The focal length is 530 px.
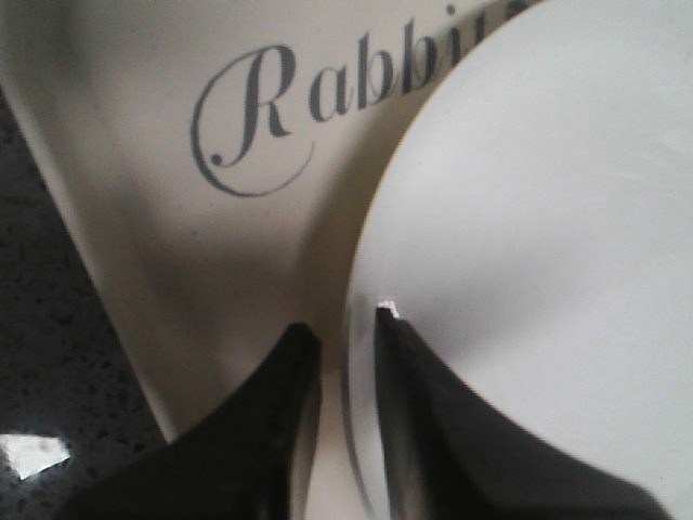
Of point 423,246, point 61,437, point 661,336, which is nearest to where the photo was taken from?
point 61,437

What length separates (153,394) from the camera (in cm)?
12.2

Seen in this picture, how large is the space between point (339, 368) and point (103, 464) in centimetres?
5.7

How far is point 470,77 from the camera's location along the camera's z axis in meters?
0.133

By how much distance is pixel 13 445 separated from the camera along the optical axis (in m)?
0.113

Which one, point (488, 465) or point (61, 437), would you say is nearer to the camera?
point (488, 465)

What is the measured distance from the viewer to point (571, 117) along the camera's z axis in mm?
149

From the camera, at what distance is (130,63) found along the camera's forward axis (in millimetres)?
118

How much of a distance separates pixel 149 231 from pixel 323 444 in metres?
0.068

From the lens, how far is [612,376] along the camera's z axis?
163mm

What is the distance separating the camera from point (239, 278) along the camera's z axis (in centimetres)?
12.7

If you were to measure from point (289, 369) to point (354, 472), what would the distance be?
56 millimetres

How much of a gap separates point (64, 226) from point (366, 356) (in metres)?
0.075

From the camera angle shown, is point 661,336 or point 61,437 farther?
point 661,336

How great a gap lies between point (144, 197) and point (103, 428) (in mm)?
52

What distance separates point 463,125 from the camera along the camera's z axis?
13.7cm

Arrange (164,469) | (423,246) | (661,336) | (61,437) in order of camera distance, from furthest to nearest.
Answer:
1. (661,336)
2. (423,246)
3. (61,437)
4. (164,469)

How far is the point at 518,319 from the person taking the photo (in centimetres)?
15.0

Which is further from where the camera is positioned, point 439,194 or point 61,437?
point 439,194

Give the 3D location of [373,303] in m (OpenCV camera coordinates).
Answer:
(0.006, 0.017, 0.133)

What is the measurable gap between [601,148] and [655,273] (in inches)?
1.76

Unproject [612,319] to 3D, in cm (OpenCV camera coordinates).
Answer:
(8.0, 2.5, 16.2)

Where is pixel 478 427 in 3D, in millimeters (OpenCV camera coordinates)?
(19, 28, 77)
